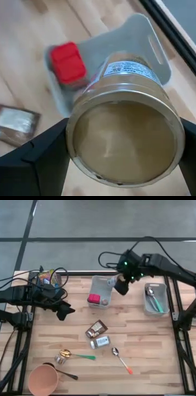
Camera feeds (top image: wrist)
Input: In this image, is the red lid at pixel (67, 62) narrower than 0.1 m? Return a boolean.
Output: true
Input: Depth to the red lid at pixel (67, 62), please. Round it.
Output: 12 in or so.
